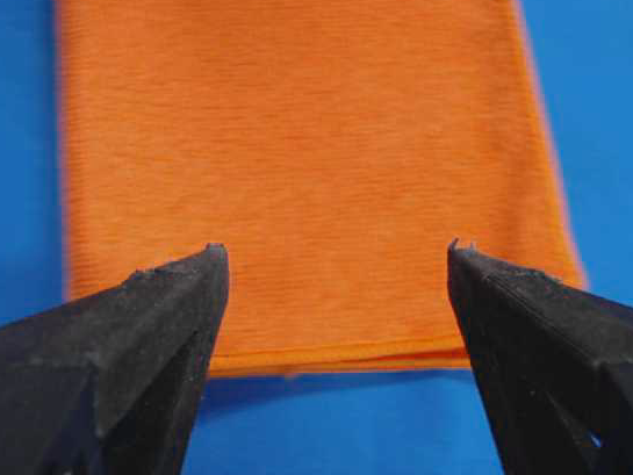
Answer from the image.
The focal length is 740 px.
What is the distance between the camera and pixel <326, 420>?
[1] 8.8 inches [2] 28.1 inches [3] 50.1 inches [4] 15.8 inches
[1]
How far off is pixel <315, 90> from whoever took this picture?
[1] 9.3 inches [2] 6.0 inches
[1]
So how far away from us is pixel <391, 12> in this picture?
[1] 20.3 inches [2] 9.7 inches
[2]
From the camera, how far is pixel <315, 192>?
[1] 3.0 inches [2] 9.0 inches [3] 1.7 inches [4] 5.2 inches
[2]
